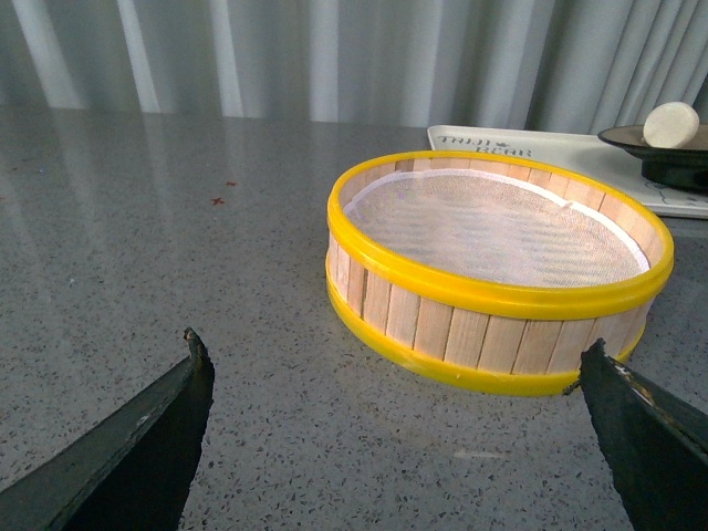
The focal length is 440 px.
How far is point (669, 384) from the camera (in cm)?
24.9
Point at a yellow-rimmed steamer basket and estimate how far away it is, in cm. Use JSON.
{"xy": [470, 332], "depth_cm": 21.9}
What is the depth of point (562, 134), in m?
0.690
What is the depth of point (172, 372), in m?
0.088
